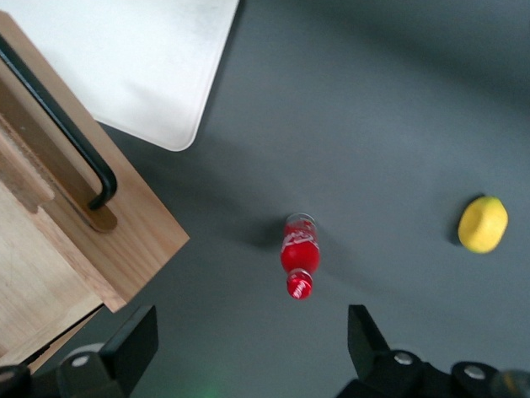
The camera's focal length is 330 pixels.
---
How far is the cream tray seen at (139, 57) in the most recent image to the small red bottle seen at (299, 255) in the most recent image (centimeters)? 37.9 centimeters
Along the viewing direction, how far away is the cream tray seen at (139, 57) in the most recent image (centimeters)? 49.3 centimeters
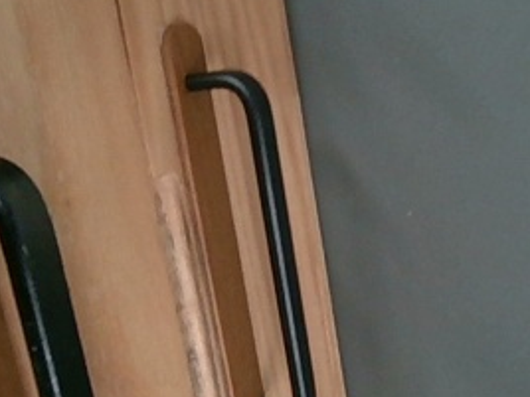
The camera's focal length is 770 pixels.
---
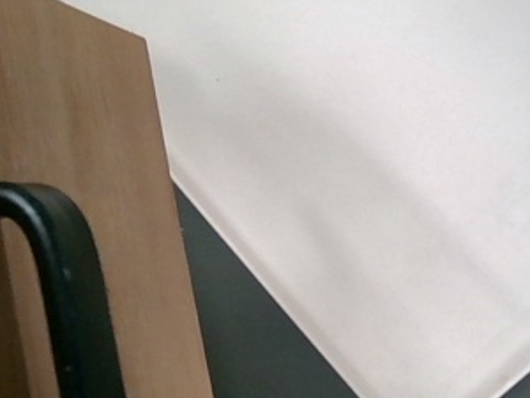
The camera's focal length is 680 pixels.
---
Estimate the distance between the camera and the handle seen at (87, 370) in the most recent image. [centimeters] 12.6 centimeters
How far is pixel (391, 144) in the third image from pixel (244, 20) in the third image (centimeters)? 11.9 centimeters
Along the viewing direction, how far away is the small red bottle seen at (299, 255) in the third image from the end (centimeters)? 41.1 centimeters
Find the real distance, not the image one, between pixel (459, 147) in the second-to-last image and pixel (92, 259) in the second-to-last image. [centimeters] 23.5 centimeters
